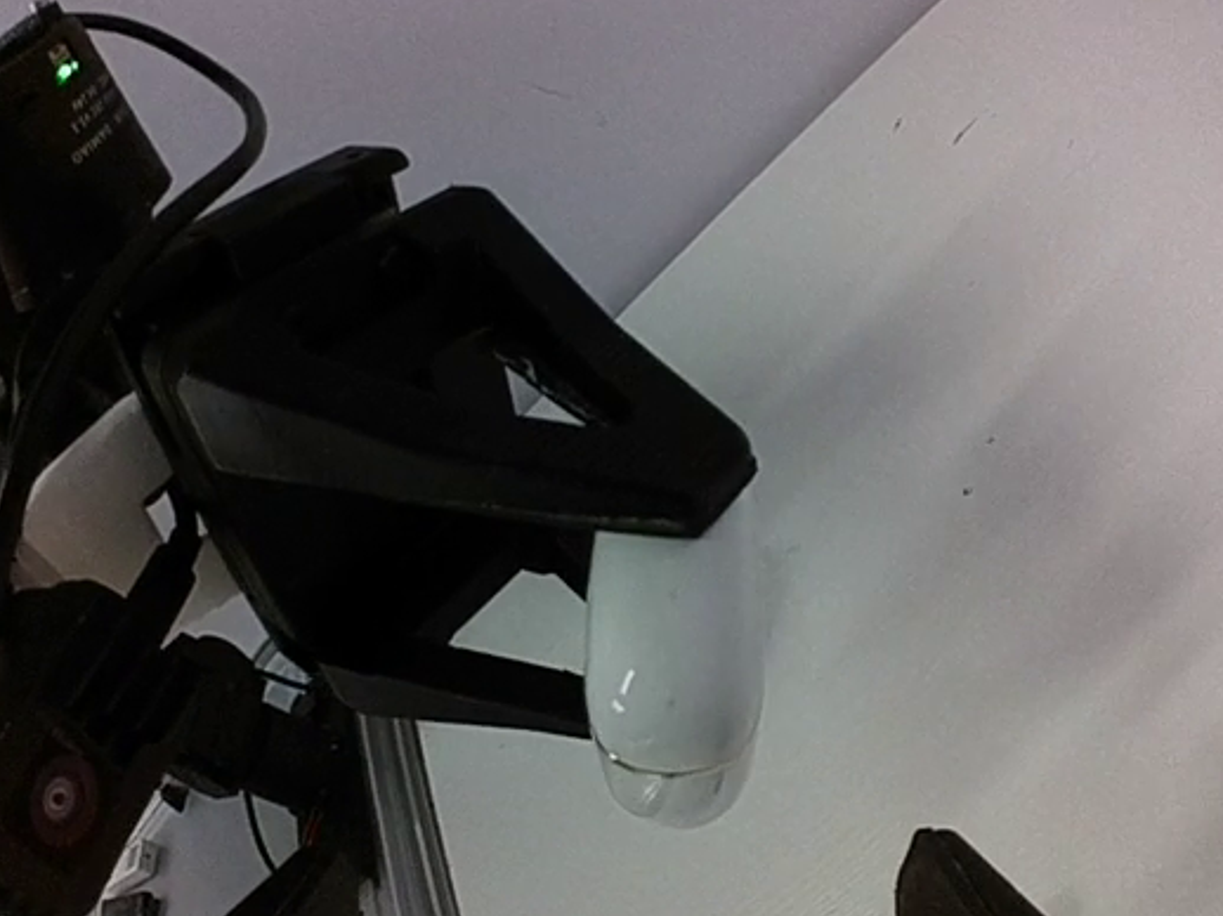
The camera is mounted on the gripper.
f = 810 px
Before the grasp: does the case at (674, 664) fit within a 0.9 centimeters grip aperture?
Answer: No.
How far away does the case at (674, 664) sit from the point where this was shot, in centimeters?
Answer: Somewhere near 9 centimeters.
